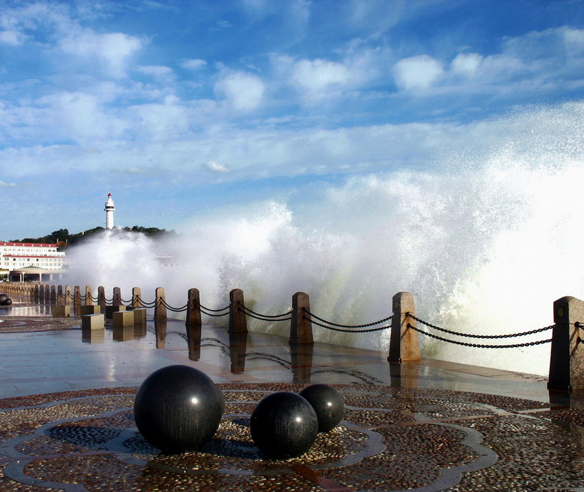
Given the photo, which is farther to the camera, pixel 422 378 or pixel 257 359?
pixel 257 359

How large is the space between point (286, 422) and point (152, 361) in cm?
735

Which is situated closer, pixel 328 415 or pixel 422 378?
pixel 328 415

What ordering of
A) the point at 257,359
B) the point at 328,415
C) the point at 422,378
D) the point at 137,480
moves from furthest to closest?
the point at 257,359, the point at 422,378, the point at 328,415, the point at 137,480

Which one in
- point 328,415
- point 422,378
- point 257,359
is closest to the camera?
point 328,415

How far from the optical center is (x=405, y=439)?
219 inches

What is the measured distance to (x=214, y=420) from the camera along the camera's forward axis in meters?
5.04

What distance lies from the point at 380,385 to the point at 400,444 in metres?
3.49

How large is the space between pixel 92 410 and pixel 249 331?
1231 centimetres

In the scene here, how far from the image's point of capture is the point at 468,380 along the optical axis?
30.6 ft

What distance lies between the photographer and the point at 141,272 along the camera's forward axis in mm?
44188

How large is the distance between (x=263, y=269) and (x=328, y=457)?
1791cm

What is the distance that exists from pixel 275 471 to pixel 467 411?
3183 mm

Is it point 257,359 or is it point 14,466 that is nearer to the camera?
point 14,466

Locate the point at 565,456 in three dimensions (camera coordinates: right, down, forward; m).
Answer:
(2.36, 1.82, 5.08)

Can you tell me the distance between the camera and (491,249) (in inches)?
634

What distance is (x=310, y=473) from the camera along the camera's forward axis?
4.53m

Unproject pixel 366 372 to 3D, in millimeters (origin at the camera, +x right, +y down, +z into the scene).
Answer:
(1284, 2183, 10141)

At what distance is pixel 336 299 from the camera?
18.7 m

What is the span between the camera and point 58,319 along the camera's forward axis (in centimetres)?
2517

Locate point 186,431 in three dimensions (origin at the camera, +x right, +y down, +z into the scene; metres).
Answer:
(-0.87, 1.53, 4.86)

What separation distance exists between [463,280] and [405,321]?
464cm

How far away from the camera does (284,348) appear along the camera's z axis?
14.0m
